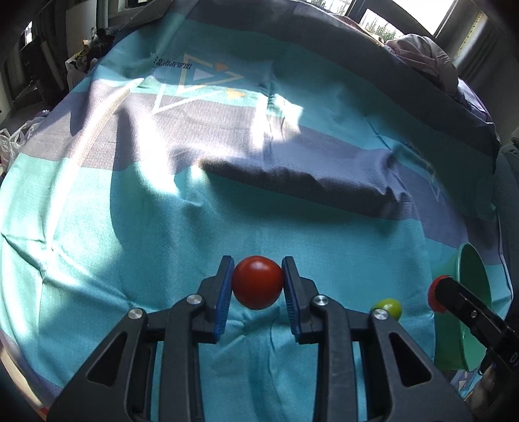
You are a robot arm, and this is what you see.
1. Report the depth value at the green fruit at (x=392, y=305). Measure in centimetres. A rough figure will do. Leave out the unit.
15
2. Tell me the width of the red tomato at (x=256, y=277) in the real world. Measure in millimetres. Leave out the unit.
28
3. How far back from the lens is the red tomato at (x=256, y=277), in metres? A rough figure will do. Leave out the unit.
0.10
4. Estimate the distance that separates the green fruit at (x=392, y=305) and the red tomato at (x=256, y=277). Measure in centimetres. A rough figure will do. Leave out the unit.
16
